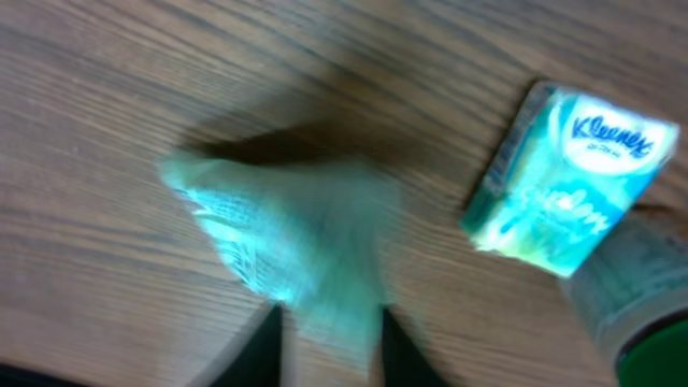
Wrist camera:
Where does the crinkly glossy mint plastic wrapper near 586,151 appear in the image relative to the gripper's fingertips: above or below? above
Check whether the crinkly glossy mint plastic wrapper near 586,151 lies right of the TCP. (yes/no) yes
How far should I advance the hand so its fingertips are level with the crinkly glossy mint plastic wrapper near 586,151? 0.053 meters
